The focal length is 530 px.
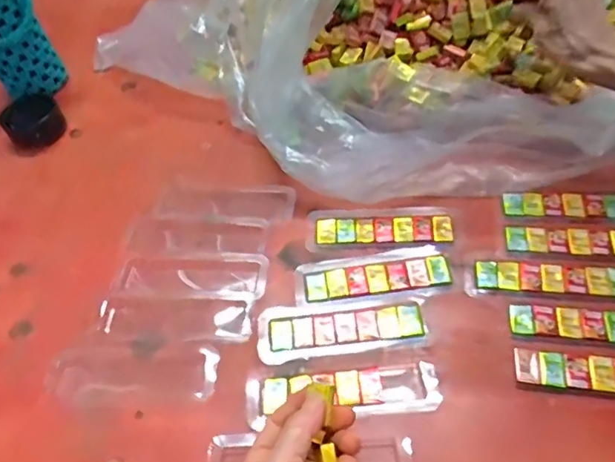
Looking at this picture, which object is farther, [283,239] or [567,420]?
[283,239]

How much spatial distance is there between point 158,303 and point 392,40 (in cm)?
36.6

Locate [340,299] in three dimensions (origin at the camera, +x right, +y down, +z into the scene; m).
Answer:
(0.027, 0.057, 0.435)

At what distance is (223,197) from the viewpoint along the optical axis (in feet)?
1.723

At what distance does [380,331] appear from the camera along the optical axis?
417 millimetres

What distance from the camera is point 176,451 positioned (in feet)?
1.247

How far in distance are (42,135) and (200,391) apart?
36.7 centimetres

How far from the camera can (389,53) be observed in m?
0.573

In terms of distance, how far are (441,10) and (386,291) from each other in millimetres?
328

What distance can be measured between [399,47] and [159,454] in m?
0.460

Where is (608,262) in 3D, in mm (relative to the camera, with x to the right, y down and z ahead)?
(249, 26, 434)

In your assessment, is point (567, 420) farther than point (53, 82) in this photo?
No

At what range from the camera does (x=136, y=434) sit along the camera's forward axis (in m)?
0.391

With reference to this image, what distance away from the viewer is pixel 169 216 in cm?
51.4

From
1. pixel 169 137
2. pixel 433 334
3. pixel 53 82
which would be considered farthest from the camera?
pixel 53 82

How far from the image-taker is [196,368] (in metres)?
0.414

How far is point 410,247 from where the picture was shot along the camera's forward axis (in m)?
0.456

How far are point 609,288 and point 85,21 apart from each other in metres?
0.736

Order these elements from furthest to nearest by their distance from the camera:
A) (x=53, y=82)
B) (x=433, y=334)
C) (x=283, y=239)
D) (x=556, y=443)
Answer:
1. (x=53, y=82)
2. (x=283, y=239)
3. (x=433, y=334)
4. (x=556, y=443)

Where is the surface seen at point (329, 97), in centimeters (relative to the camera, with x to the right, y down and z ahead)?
(2.2, -13.4, 53.0)

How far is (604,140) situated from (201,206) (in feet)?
1.224

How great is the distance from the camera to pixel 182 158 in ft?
1.851

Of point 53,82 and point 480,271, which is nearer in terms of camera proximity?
point 480,271
